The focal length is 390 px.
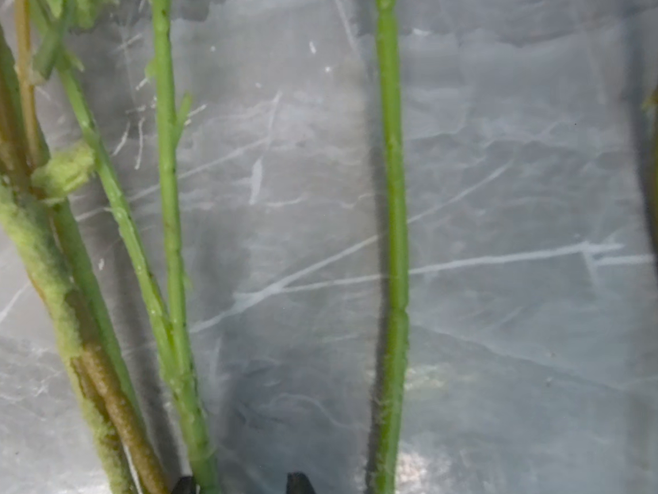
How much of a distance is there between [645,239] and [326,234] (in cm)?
7.9

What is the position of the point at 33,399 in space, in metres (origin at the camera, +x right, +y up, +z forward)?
(-0.086, -0.042, 0.096)

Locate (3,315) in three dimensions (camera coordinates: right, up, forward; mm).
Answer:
(-95, -18, 95)

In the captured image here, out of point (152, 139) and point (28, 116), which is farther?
point (152, 139)

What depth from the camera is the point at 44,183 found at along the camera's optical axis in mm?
77

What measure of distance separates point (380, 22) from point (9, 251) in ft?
0.391

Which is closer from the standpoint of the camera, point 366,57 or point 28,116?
point 28,116

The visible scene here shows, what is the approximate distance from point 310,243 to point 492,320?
51 mm

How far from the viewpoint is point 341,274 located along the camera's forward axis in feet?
0.355

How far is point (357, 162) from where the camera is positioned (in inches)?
4.30

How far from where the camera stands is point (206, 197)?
4.07 inches

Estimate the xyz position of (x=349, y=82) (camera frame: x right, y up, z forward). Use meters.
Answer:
(0.004, 0.041, 0.109)

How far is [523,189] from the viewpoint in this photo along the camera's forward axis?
0.376 ft

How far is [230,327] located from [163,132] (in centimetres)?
5.4

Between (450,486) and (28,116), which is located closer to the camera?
(28,116)

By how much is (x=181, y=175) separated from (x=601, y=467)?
0.133 meters

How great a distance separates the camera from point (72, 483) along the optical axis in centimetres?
9.7

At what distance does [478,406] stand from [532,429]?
0.048 ft

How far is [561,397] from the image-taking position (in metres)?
0.115

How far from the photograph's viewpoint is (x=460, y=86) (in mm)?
113

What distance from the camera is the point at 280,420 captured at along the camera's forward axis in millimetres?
105
